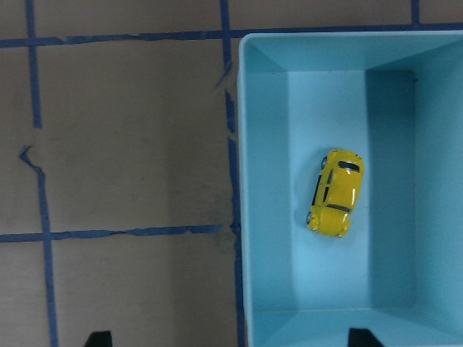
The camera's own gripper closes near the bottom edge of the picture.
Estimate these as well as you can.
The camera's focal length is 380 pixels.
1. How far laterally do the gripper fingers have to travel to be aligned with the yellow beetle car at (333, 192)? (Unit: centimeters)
14.2 cm to the right
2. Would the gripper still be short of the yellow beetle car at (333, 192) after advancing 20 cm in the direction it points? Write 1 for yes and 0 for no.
1
